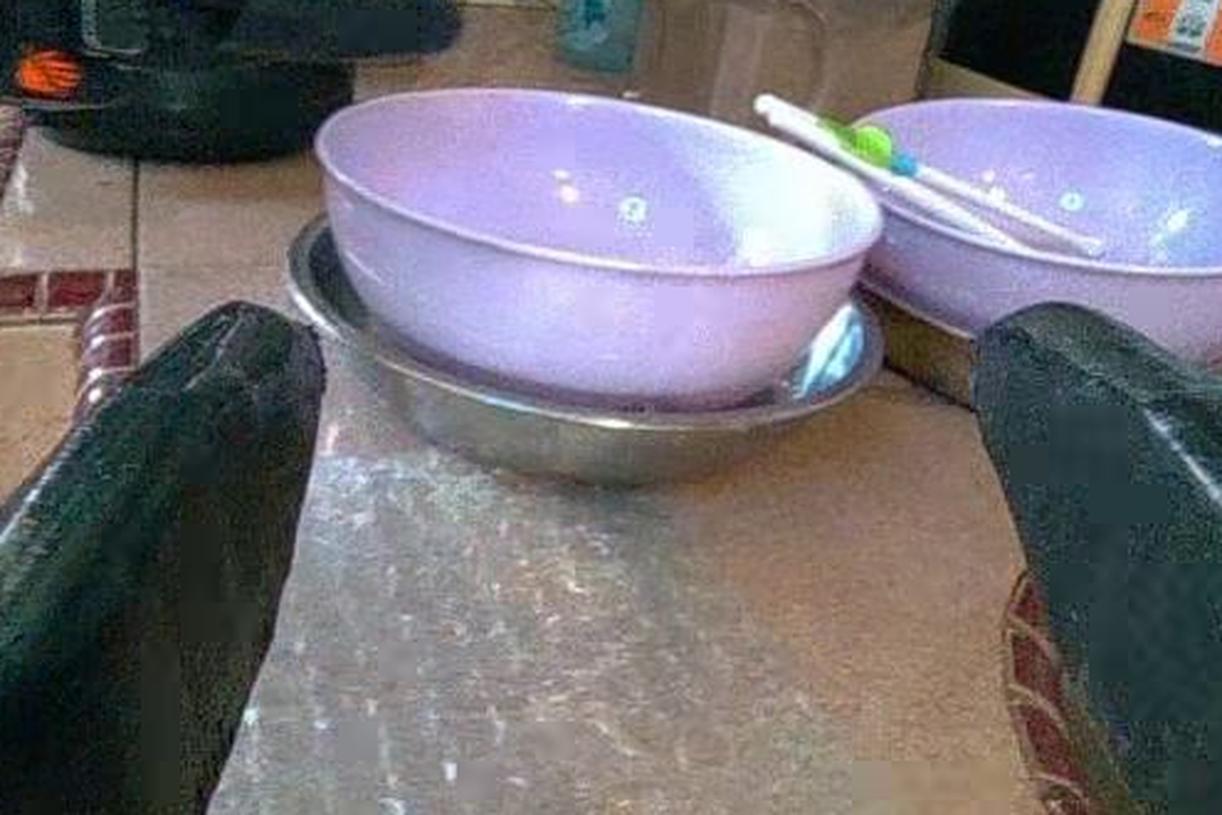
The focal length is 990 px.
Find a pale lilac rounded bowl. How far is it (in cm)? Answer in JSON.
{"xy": [601, 297], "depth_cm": 20.3}
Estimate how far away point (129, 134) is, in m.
0.41
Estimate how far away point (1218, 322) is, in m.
0.27
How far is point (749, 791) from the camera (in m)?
0.17
